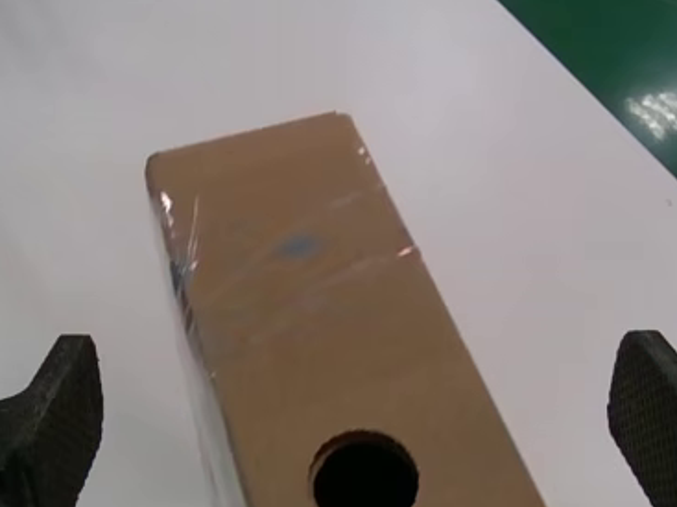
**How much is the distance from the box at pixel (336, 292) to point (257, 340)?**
0.020m

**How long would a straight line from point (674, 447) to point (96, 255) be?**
0.386m

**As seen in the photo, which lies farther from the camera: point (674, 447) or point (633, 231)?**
point (633, 231)

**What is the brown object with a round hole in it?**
It is a cardboard box with clear plastic film or tape on it.

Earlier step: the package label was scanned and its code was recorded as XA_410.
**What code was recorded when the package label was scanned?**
The recorded code was XA_410.

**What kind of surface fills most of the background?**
A plain white, flat surface.

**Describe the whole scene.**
A brown cardboard box with a round hole lies on a white surface, with shiny clear plastic along its side. Two dark, textured gripper fingers show at the left and right edges. A green area is visible in the top right corner.

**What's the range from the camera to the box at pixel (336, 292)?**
0.166m

